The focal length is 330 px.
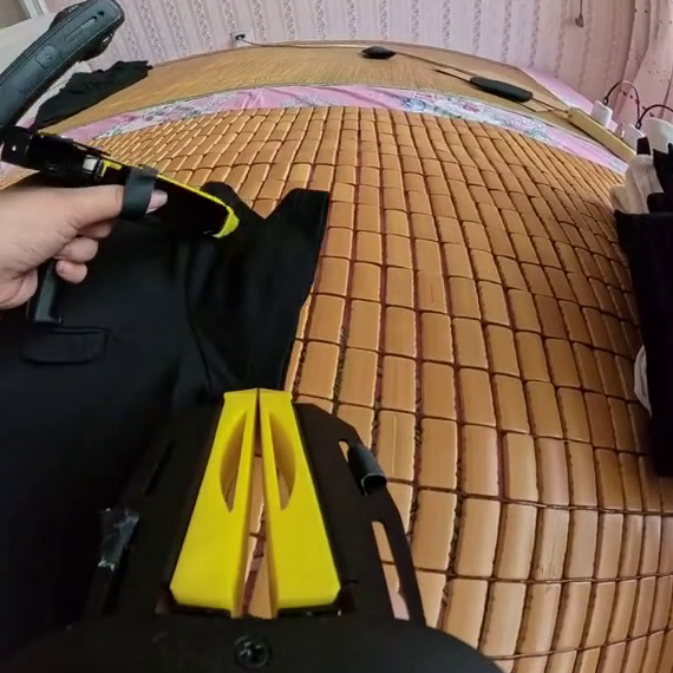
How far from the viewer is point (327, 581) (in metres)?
0.054

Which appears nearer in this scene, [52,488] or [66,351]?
[52,488]

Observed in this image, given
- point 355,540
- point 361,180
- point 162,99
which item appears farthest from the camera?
point 162,99

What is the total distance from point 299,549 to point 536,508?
5.31 inches

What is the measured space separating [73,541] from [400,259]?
0.261 m

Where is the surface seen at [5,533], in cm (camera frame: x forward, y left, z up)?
(9.8, 18.2, -10.6)

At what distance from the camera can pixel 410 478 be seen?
0.463ft

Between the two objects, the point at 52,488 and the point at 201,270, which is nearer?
the point at 52,488

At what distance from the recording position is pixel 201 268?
0.691 ft

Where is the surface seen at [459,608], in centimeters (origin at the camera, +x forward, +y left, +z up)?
(10.8, -6.1, -10.9)

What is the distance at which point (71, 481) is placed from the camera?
12.5cm

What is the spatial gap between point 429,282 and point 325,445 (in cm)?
15.8

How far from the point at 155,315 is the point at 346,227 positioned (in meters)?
0.152

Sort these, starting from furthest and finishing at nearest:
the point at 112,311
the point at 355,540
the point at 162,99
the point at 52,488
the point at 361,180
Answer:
the point at 162,99 → the point at 361,180 → the point at 112,311 → the point at 52,488 → the point at 355,540

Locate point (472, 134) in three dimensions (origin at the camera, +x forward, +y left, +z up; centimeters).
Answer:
(39.7, -19.3, 27.0)

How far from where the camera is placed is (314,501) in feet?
0.234

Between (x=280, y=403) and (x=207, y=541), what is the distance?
5.4 centimetres

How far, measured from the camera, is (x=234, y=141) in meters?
0.361

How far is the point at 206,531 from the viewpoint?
0.058 meters

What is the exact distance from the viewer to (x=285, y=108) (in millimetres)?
443

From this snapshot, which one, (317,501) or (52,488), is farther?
(52,488)

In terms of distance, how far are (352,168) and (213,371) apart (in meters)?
0.243

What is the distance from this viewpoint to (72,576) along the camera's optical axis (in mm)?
95
